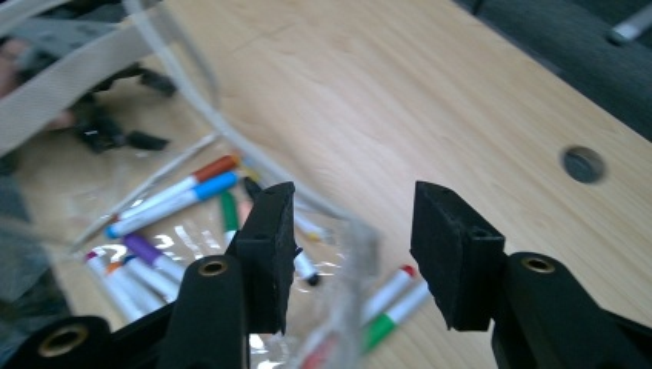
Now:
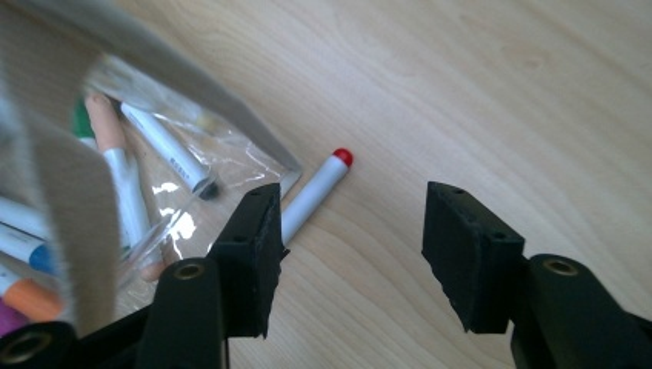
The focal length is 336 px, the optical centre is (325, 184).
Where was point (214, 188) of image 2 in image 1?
[316, 277]
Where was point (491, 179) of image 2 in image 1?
hidden
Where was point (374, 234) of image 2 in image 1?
[424, 331]
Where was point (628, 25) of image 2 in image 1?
[606, 209]
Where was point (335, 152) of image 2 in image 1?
[403, 267]
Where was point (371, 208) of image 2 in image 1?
[423, 311]
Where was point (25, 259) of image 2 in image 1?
hidden
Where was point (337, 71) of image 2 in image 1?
[407, 208]
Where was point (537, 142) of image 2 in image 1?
hidden
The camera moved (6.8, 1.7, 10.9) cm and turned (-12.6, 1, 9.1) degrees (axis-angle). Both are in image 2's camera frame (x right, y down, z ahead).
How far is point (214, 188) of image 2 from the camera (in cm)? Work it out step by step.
Same point in image 1: (316, 277)
Lens distortion: small
With the camera's turn undone = (316, 277) rotated by (12.6, -1, -9.1) degrees = (319, 202)
Parallax in x = 319 - 214 = 105 px
Pixels from centre = 319 - 325 = -6 px
Depth = (focal length * move right - pixels from centre * move ahead) / parallax = (336 * 6.8 - (-6) * 10.9) / 105 = (2284.8 - (-65.4)) / 105 = 2350.2 / 105 = 22.4 cm
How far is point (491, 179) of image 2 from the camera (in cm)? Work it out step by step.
Same point in image 1: hidden, so can't triangulate
Depth: about 22.1 cm
